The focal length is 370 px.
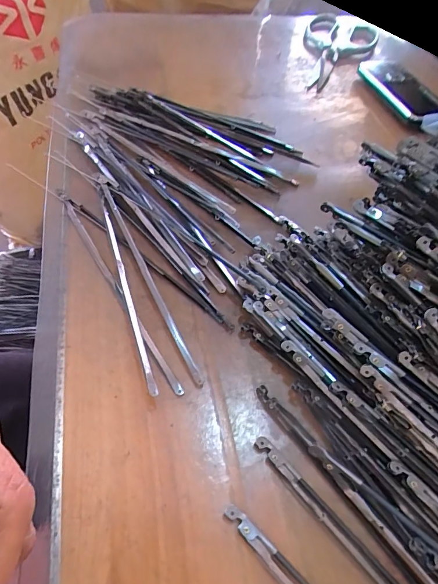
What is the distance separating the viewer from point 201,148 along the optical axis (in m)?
0.339

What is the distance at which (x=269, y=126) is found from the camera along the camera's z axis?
0.378 m

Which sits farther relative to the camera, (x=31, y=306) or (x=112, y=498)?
(x=31, y=306)

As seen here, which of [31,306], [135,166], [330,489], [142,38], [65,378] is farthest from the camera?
[31,306]

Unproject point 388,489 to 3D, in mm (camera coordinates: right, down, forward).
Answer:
(83, 97, 183)

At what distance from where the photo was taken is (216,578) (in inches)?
6.53

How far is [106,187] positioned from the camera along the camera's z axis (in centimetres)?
29.2

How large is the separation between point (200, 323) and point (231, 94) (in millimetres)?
314

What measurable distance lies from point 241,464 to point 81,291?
0.483 feet

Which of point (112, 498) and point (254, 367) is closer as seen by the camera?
point (112, 498)

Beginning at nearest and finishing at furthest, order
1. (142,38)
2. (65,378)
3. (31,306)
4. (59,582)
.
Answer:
1. (59,582)
2. (65,378)
3. (142,38)
4. (31,306)

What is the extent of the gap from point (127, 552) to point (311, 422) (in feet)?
0.362

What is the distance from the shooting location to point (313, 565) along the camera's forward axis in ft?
0.566

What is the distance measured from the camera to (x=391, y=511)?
0.175 m

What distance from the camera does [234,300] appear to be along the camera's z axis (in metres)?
0.256

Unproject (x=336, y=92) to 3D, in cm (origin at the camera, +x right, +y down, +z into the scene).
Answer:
(13.9, -23.7, 44.3)

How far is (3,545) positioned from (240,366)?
0.463 ft

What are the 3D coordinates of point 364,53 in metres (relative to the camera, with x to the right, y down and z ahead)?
(0.197, -0.324, 0.506)

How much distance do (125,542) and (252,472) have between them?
6.8cm

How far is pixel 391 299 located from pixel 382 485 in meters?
0.098

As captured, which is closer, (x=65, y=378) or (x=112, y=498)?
(x=112, y=498)

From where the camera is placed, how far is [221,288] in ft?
0.835

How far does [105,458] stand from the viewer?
19.1 centimetres
